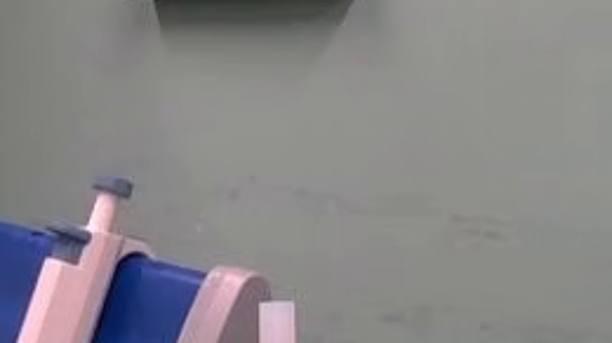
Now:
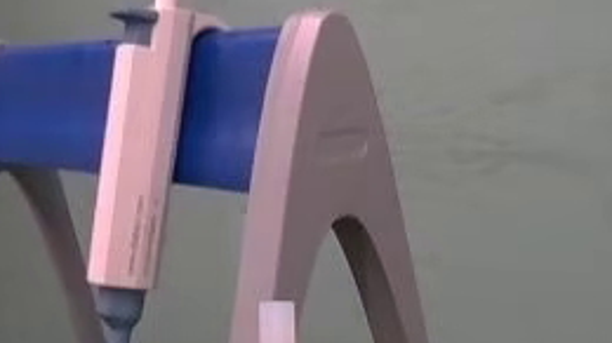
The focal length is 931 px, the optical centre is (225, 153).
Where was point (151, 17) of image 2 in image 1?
[84, 238]
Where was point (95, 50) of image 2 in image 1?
[21, 238]
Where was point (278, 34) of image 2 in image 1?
[201, 281]
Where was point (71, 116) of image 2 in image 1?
out of view
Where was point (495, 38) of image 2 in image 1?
[392, 261]
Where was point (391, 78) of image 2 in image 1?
[290, 276]
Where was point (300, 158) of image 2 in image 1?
out of view
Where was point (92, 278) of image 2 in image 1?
out of view
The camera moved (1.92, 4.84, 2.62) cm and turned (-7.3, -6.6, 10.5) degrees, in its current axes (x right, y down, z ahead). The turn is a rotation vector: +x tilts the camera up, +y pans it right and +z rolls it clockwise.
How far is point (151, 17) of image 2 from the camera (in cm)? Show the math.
Same point in image 1: (84, 238)
Lens distortion: small
Corrected for the turn = (84, 238) rotated by (7.3, 6.6, -10.5) degrees = (199, 134)
Shift in y = 134 - 17 = 117 px
Pixels from centre = 134 - 153 = -19 px
Depth = (focal length * move down - pixels from centre * move ahead) / shift = (931 * 4.84 - (-19) * 2.62) / 117 = (4506.04 - (-49.78)) / 117 = 4555.82 / 117 = 38.9 cm
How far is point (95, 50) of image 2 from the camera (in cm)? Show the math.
Same point in image 1: (21, 238)
Lens distortion: small
Corrected for the turn = (21, 238) rotated by (7.3, 6.6, -10.5) degrees = (139, 144)
Shift in y = 144 - 50 = 94 px
Pixels from centre = 144 - 153 = -9 px
Depth = (focal length * move down - pixels from centre * move ahead) / shift = (931 * 4.84 - (-9) * 2.62) / 94 = (4506.04 - (-23.58)) / 94 = 4529.62 / 94 = 48.2 cm
